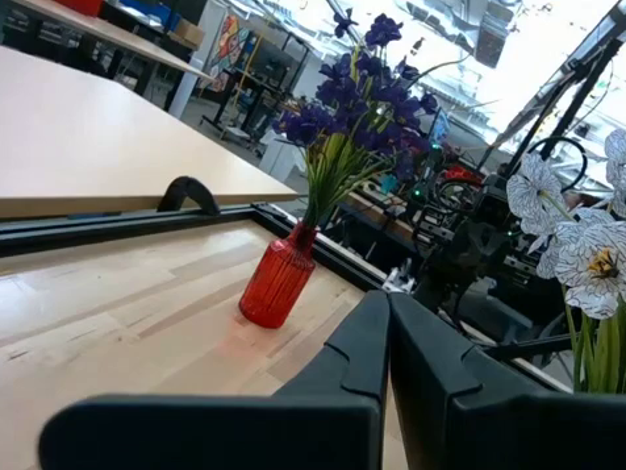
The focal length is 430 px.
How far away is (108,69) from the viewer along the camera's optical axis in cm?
339.2

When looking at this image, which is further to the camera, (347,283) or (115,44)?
(115,44)

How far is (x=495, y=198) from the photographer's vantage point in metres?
0.590

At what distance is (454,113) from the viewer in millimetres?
5072

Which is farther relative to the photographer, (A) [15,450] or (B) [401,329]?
(A) [15,450]

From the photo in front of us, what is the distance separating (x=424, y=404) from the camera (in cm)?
7.1

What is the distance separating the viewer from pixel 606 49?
1616 millimetres

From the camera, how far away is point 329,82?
0.430 metres

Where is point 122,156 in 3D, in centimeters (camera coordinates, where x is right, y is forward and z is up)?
(-34.6, 81.5, 14.5)

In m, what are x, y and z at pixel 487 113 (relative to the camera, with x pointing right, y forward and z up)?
(2.068, 4.880, 1.436)

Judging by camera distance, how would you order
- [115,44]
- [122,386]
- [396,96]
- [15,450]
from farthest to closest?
[115,44] > [396,96] > [122,386] > [15,450]

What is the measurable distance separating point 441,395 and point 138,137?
40.55 inches

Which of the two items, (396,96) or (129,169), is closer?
(396,96)

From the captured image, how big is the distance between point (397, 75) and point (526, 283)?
35.9 centimetres

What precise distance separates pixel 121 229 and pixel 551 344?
689mm

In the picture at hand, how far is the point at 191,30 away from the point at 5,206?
15.518 ft

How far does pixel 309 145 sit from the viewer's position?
0.429 metres

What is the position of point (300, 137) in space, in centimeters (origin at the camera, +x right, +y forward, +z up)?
(-1.1, 42.2, 9.5)

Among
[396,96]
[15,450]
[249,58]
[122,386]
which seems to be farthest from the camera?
[249,58]

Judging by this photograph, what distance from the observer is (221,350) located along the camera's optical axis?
16.74 inches

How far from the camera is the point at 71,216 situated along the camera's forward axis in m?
0.603

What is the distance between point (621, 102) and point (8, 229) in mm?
5226

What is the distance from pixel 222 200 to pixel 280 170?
4.230 m
